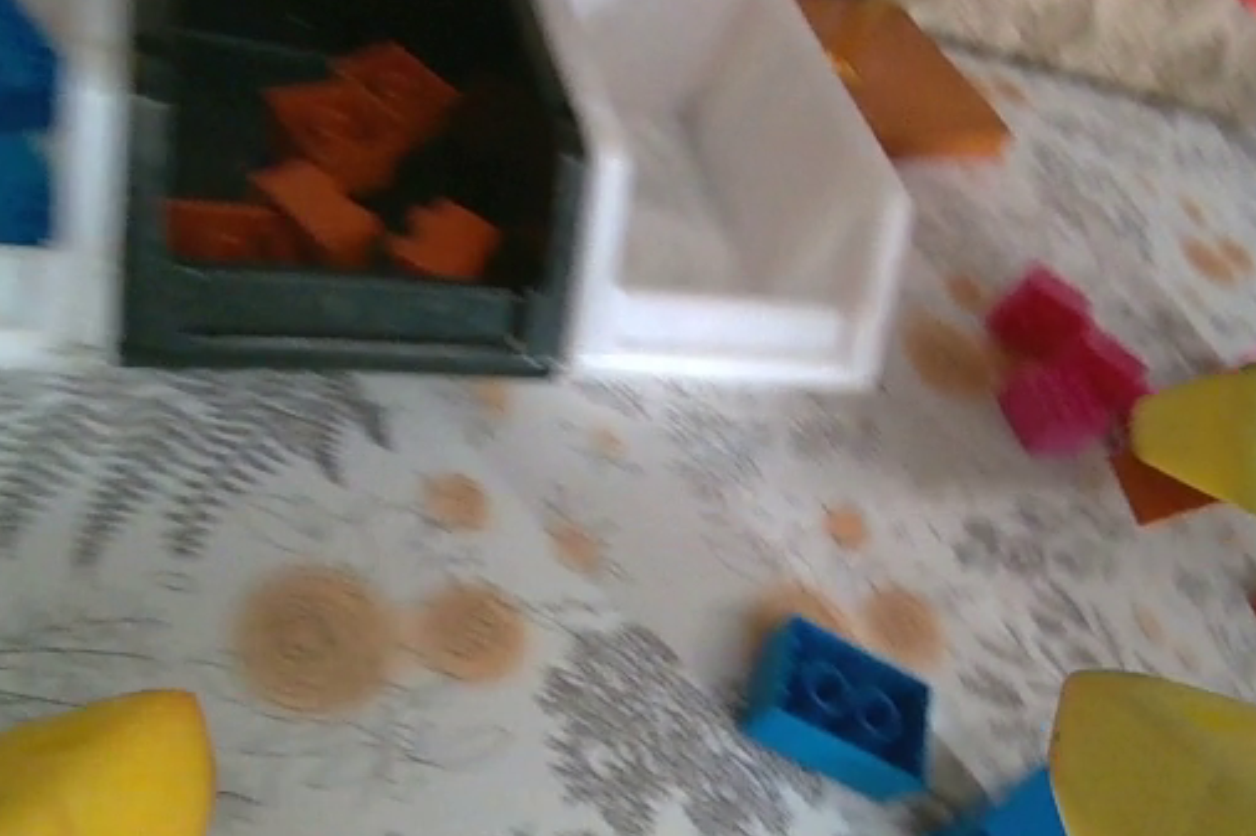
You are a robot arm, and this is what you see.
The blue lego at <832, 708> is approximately 3.5 cm in width.
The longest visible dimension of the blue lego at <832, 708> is 5.1 cm.
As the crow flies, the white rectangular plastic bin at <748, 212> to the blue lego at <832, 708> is 20.6 cm.
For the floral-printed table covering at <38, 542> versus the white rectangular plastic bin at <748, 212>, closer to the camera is the floral-printed table covering.
